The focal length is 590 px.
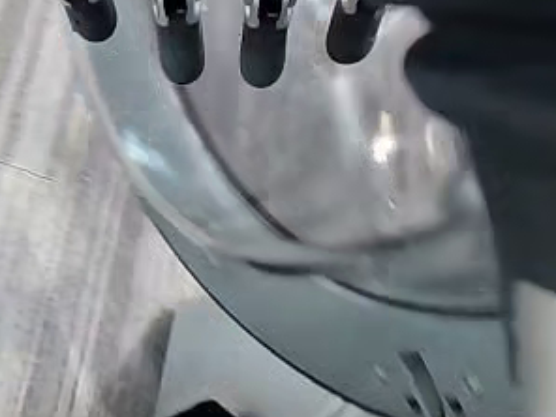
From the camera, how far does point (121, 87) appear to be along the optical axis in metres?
0.305

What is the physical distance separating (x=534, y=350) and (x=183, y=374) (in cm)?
46.6

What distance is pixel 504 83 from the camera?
7.2cm

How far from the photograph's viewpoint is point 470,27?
7.0 cm

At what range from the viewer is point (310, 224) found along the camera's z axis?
1.050 ft

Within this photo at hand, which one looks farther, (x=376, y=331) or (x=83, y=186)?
(x=83, y=186)

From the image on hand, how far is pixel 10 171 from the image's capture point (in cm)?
52.8

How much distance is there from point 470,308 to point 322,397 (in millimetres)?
150

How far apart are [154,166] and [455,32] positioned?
264 millimetres

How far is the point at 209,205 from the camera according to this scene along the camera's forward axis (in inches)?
12.76

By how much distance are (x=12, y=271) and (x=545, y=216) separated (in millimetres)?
518

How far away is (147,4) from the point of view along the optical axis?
0.911ft

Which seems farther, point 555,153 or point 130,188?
point 130,188

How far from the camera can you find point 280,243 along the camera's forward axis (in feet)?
1.063

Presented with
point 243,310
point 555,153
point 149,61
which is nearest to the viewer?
point 555,153

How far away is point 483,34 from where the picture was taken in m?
0.070

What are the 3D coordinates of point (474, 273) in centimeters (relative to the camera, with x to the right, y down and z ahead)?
(8.9, 2.9, 28.3)

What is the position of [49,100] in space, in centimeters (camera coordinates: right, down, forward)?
(-23.0, -10.9, 56.5)

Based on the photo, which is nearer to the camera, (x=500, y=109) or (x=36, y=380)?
(x=500, y=109)

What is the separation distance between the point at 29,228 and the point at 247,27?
1.476 feet

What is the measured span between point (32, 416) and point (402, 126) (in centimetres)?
41.6

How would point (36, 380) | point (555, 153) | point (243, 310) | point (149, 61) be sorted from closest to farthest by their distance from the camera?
point (555, 153), point (149, 61), point (243, 310), point (36, 380)

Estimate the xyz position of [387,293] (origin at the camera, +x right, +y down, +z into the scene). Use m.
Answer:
(0.055, 0.043, 0.312)
